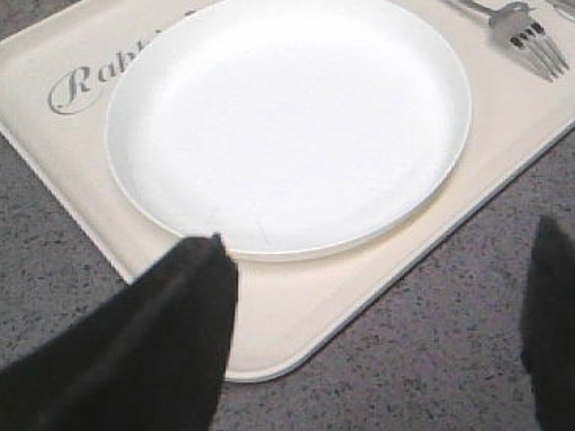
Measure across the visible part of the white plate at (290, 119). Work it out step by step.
True size ≈ 18.1 cm
Opposite edges: (107, 123), (469, 123)
Size in pixels = 469 − 107 = 362 px
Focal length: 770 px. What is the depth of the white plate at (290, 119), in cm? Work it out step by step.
Distance = focal length × true size ÷ size in pixels = 770 × 18.1 ÷ 362 = 38.5 cm
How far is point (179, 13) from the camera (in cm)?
47.1
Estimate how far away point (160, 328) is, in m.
0.091
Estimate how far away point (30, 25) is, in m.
0.469
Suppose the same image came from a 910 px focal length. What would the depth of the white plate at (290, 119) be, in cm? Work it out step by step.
Distance = focal length × true size ÷ size in pixels = 910 × 18.1 ÷ 362 = 45.5 cm
